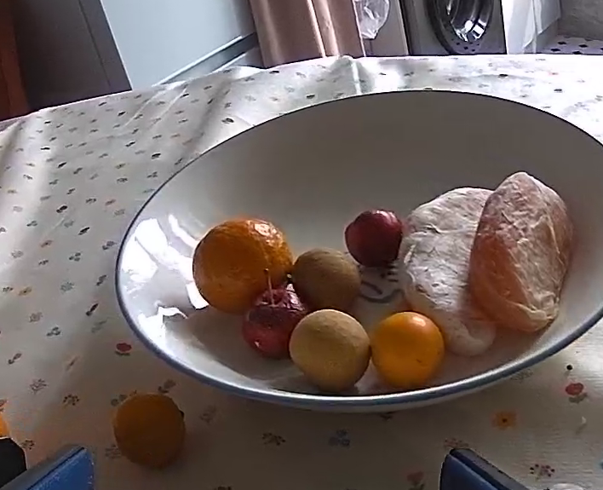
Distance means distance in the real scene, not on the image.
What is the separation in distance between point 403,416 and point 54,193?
30.6 cm

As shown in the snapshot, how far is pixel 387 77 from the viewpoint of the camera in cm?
44.7

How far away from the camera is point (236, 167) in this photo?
312 mm

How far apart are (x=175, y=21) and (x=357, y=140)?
86.5cm

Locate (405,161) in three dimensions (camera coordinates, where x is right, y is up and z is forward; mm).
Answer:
(51, 41, 310)

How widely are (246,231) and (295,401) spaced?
0.284ft

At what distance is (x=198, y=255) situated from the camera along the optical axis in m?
0.244

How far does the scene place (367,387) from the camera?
20.5 centimetres

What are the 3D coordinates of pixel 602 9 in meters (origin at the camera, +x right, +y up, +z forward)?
(1.283, 1.019, 2.363)

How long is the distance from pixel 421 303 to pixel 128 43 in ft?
3.035

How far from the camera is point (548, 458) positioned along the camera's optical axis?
0.177 m

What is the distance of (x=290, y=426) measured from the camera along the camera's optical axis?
0.210 m

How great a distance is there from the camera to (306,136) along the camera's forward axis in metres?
0.322

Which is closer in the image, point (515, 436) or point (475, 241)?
point (515, 436)

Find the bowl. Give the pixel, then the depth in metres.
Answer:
(333, 141), 0.320 metres

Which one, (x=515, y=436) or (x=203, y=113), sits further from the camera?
(x=203, y=113)

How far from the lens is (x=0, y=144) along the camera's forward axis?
0.520 metres
